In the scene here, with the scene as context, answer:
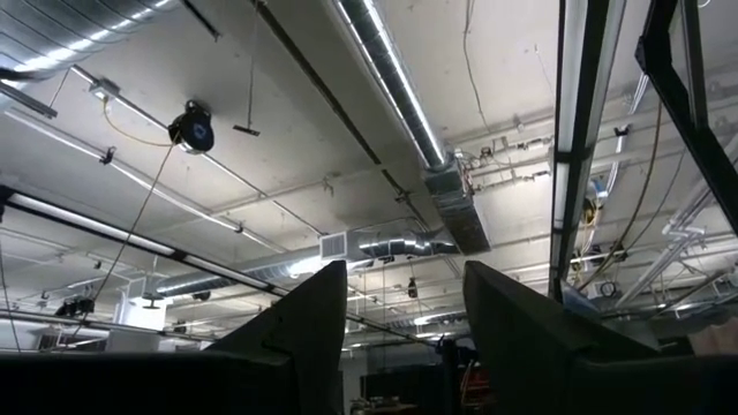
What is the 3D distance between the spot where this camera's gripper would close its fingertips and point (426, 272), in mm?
5276

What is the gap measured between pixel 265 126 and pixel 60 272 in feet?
11.601

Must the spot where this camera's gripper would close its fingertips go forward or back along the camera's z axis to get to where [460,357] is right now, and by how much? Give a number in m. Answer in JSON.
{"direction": "forward", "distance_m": 1.167}

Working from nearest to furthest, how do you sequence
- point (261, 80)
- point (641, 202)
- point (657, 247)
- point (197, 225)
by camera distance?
1. point (261, 80)
2. point (197, 225)
3. point (641, 202)
4. point (657, 247)

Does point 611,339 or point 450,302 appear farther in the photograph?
point 450,302

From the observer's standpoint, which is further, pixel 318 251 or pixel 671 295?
pixel 671 295

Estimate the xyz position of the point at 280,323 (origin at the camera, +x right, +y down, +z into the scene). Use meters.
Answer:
(-0.017, 0.021, 0.068)

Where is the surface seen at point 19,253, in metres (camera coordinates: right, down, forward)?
(-3.650, 0.435, 3.820)

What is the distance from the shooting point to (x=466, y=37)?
7.358 feet

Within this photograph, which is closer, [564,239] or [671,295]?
[564,239]

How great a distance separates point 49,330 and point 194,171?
12.503 feet

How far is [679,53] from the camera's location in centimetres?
79.5

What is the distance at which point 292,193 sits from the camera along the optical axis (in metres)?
3.509

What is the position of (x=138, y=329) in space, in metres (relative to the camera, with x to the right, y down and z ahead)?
(-3.078, 1.559, 4.880)

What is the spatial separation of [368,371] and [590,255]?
3.482 meters

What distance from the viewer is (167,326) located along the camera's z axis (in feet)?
18.085

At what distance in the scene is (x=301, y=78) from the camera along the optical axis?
93.91 inches

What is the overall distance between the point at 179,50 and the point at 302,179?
1.470 metres

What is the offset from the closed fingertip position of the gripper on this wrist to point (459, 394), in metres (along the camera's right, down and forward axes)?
(0.276, 0.585, 1.110)

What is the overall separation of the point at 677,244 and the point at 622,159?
210.3 cm

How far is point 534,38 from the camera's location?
2.304 m

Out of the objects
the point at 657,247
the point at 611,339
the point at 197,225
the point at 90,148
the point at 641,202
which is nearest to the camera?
the point at 611,339

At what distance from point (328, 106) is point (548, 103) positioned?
1.668 m

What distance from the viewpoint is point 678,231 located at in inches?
173.71

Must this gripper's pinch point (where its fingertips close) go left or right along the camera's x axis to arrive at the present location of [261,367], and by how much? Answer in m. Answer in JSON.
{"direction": "left", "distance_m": 0.024}

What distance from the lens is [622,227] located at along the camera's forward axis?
4612mm

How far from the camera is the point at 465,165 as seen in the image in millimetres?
3420
